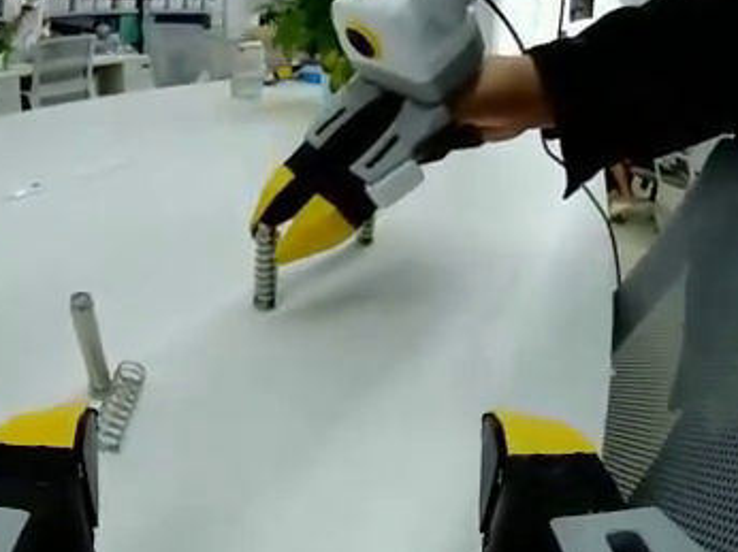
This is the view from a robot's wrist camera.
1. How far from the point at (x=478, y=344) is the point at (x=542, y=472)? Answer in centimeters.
20.2 cm.
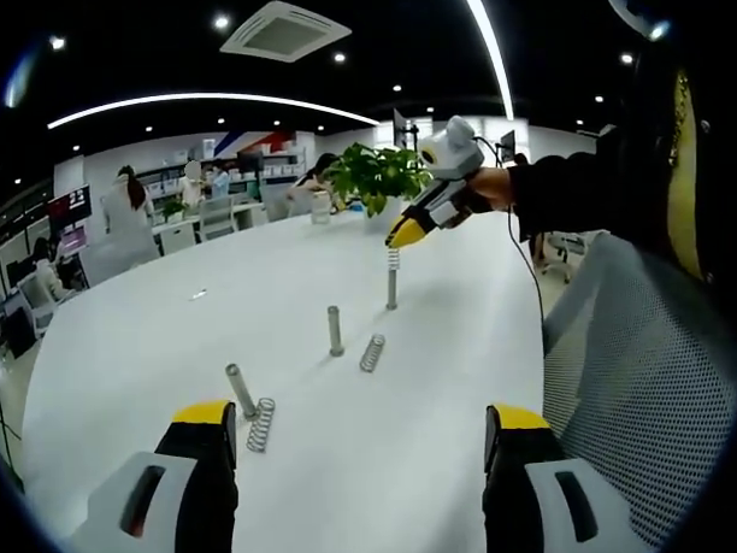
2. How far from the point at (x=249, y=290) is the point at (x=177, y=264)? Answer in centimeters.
46.5 cm.
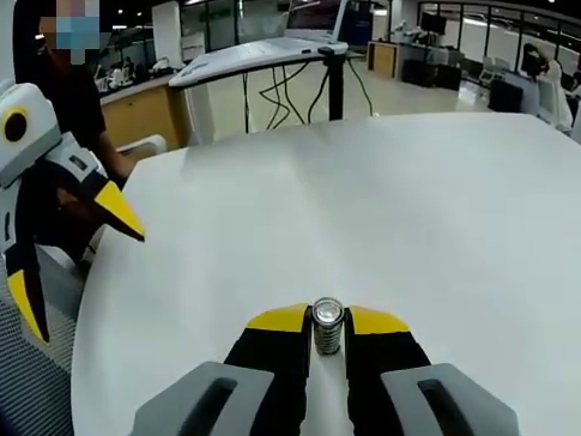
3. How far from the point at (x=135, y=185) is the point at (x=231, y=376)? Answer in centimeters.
37.7 cm.
